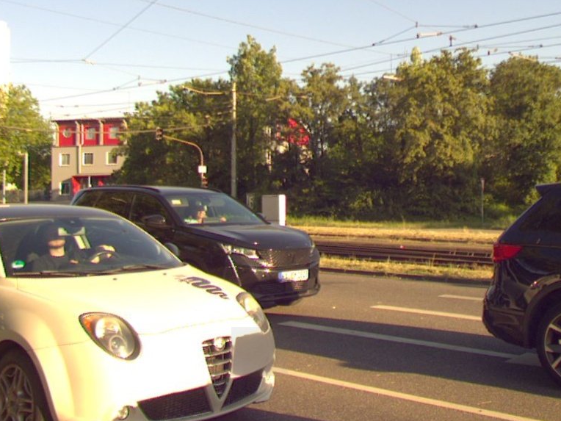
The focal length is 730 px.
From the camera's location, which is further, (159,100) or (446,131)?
(159,100)

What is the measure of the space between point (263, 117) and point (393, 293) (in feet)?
173

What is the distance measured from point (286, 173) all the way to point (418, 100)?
15954 millimetres

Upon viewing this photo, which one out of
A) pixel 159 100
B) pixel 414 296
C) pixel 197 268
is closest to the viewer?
pixel 197 268

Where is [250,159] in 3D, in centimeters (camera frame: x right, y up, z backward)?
(-241, 428, -6293)

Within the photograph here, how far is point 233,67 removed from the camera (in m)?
63.2

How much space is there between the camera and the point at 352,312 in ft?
31.4

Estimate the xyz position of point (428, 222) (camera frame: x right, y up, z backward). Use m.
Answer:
(9.72, -0.76, -47.31)

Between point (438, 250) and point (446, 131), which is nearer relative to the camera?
point (438, 250)

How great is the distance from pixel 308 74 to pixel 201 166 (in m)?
13.7

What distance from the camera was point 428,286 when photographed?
41.3ft

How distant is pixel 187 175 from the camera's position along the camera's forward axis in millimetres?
65174

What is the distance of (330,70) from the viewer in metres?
56.4

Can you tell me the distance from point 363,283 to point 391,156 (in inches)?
1410

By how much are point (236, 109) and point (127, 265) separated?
59.8 metres

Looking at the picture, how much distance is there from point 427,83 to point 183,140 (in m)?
24.5

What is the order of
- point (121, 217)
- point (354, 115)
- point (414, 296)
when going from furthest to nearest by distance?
point (354, 115) > point (414, 296) > point (121, 217)

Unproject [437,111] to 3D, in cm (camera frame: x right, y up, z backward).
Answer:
(1006, 617, -4616)

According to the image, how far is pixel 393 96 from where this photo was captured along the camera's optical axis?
5615cm

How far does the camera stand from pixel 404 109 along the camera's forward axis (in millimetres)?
47280

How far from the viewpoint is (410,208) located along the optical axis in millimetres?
48366

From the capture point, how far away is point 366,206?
50404 millimetres
